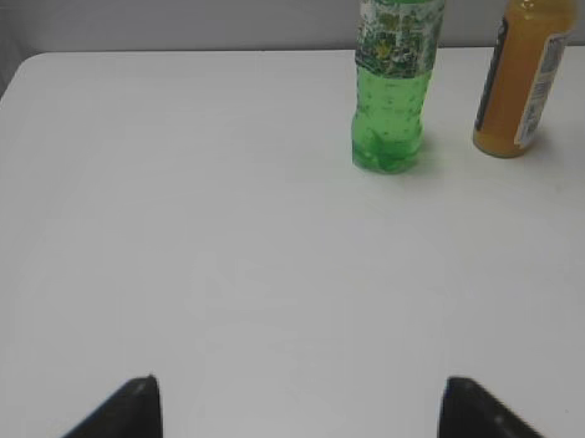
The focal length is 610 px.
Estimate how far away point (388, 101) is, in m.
0.496
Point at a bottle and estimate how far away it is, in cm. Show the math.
Location: (402, 11)
Edge pixels: (358, 66), (428, 78)
Apparent size = √((428 - 358)² + (78 - 66)²) = 71 px
Physical size ≈ 5.6 cm
Distance from the camera = focal length · physical size / apparent size = 610 · 5.6 / 71 = 48.1 cm
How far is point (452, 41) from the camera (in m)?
0.686
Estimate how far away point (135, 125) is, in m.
0.596
